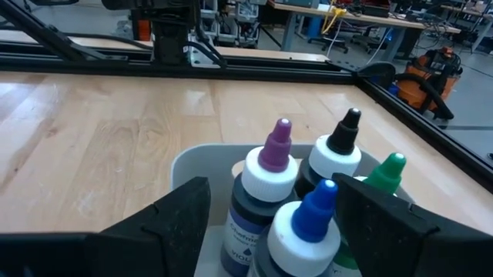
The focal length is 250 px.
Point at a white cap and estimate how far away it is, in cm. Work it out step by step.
Pixel: (267, 185)
Opposite edges: (244, 167), (293, 183)
Size in pixels = sqrt((293 - 244)^2 + (183 - 167)^2) = 52 px
True size ≈ 2.6 cm
Depth = focal length * true size / size in pixels = 250 * 2.6 / 52 = 12.5 cm
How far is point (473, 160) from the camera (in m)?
0.309
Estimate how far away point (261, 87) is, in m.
0.431
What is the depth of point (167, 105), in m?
0.342
